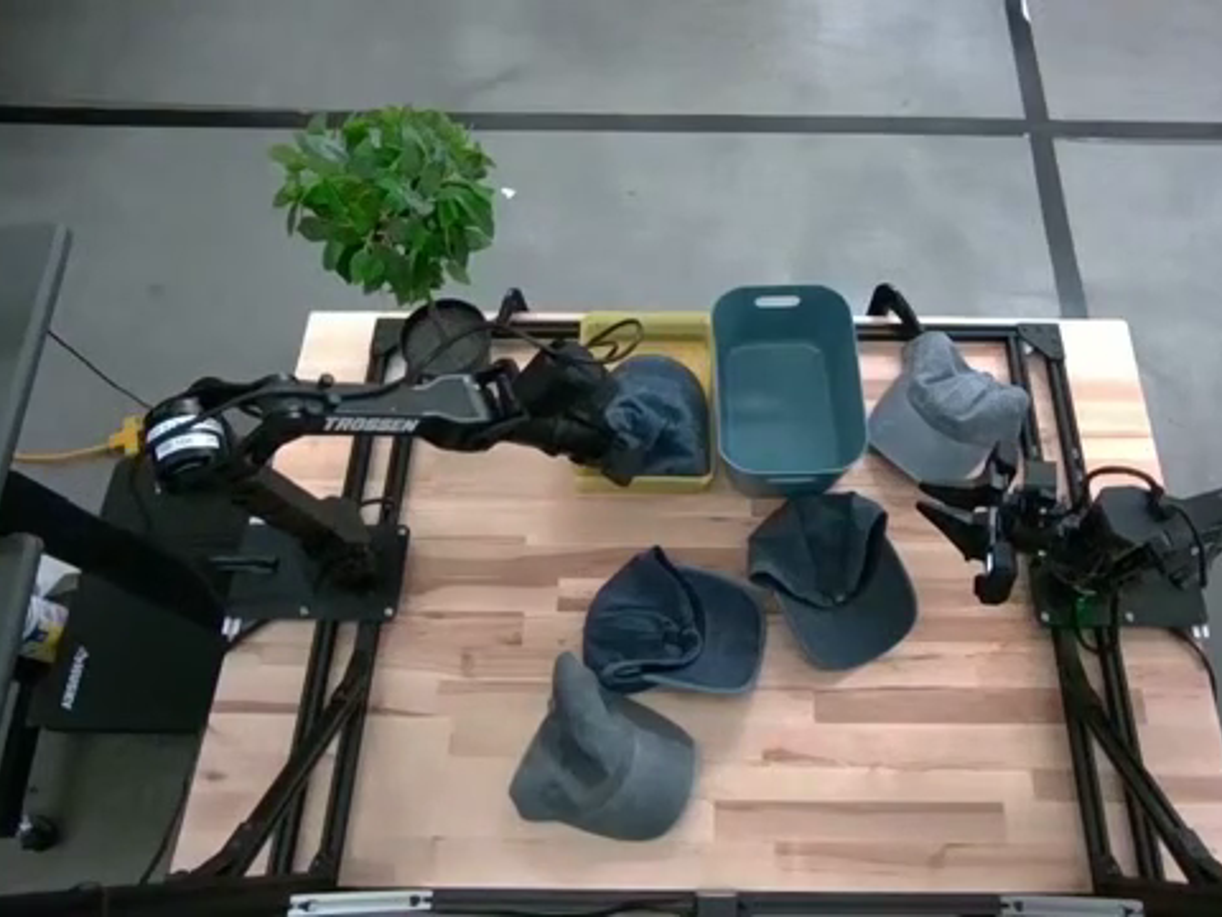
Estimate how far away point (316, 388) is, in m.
0.720
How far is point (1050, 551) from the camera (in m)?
0.845
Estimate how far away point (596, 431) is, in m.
0.942
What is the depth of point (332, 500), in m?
0.914
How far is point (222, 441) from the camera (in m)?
0.695
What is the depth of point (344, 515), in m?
0.904
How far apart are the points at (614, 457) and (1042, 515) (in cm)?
45.1
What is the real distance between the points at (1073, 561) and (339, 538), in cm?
78.8
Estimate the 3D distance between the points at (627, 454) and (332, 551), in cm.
34.4
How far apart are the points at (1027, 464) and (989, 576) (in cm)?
12.2
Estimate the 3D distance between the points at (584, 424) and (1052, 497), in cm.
50.2
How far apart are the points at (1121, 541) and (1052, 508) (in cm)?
7.0
